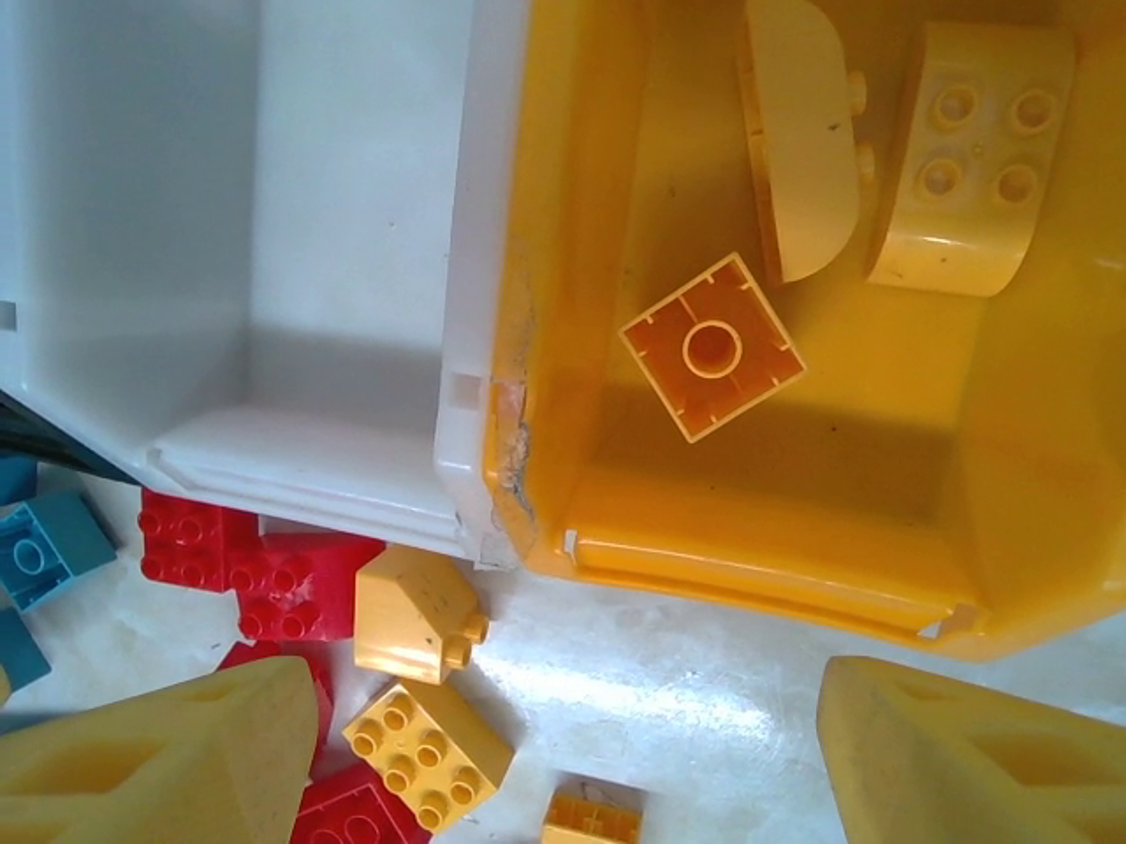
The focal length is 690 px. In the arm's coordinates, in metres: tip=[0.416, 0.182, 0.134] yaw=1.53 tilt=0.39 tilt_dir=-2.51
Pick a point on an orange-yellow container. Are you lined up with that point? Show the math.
Orange-yellow container: at (757, 563)
Going straight down, the gripper lands at: (647, 519)
Gap right in the picture ≈ 0.027 m
Gap up in the picture ≈ -0.008 m
Picture right, in the arm's axes = (cos(yaw), sin(yaw)) = (cos(1.53), sin(1.53)) = (0.041, 0.999)
Picture up, in the arm's axes = (-sin(yaw), cos(yaw)) = (-0.999, 0.041)
Move = gap right × picture right + gap up × picture up = 0.027 × (0.041, 0.999) + (-0.008) × (-0.999, 0.041) = (0.009, 0.027) m
Goal = tip + move = (0.416, 0.182) + (0.009, 0.027) = (0.425, 0.209) m
Distance to move = √(0.009² + 0.027²) = 0.028 m
Lined up (within 0.02 m)? 0.028 ≥ 0.02, so no
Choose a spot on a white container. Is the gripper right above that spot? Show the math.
White container: at (266, 231)
Going straight down, the gripper lands at: (647, 519)
Gap right in the picture ≈ -0.127 m
Gap up in the picture ≈ 0.080 m
Picture right, in the arm's axes = (cos(yaw), sin(yaw)) = (cos(1.53), sin(1.53)) = (0.041, 0.999)
Picture up, in the arm's axes = (-sin(yaw), cos(yaw)) = (-0.999, 0.041)
Move = gap right × picture right + gap up × picture up = -0.127 × (0.041, 0.999) + 0.080 × (-0.999, 0.041) = (-0.085, -0.124) m
Goal = tip + move = (0.416, 0.182) + (-0.085, -0.124) = (0.331, 0.058) m
Distance to move = √((-0.085)² + (-0.124)²) = 0.150 m
Lined up (within 0.02 m)? 0.150 ≥ 0.02, so no
